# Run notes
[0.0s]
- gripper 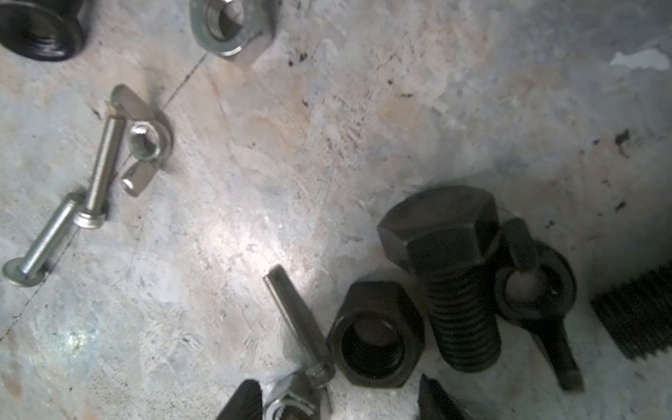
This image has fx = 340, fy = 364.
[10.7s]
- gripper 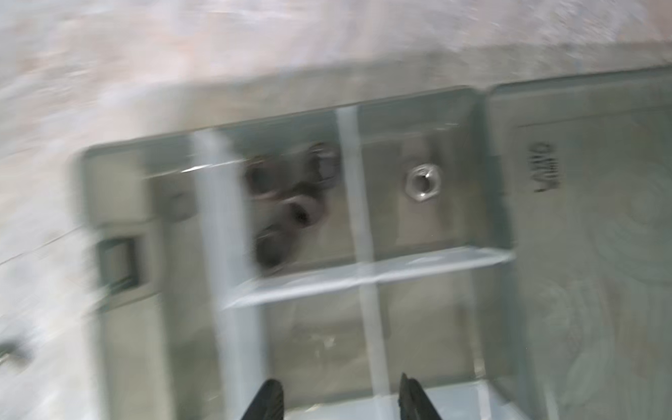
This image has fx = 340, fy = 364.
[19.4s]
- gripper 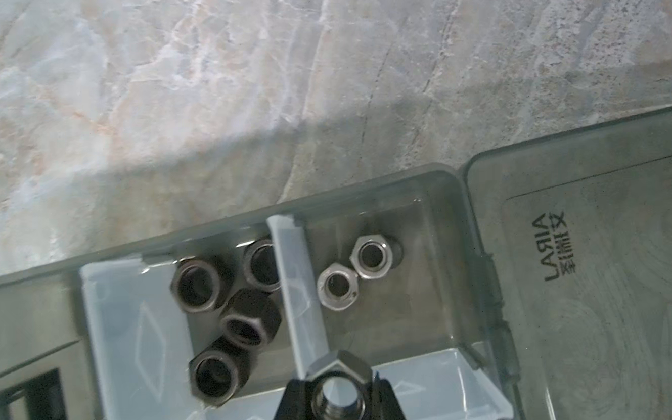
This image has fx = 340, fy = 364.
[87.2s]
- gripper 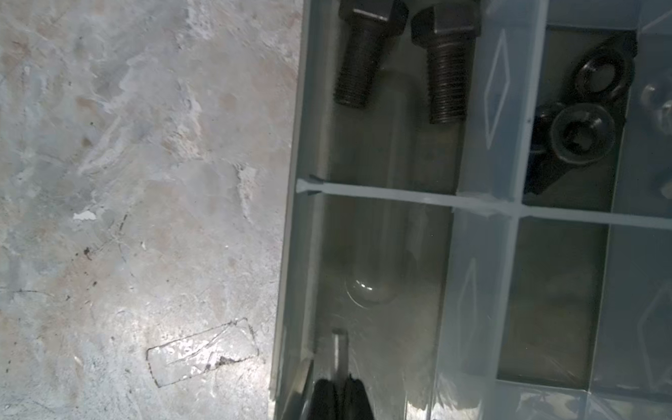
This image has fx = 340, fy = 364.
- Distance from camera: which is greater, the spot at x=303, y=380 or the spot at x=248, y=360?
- the spot at x=248, y=360
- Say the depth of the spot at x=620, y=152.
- 14.7 cm
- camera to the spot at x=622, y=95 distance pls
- 14.0 cm
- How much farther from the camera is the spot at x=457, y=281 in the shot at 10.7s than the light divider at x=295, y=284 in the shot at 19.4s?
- 7.9 cm
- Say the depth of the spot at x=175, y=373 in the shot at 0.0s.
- 12.0 cm
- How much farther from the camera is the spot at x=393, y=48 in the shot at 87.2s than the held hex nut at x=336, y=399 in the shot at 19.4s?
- 5.3 cm
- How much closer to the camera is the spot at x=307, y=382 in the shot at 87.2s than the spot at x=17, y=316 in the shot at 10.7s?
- 7.0 cm
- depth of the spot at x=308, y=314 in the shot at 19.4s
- 13.6 cm
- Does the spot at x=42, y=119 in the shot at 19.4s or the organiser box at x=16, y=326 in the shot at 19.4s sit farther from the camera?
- the spot at x=42, y=119 in the shot at 19.4s
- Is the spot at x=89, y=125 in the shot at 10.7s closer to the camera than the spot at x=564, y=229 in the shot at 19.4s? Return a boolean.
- false
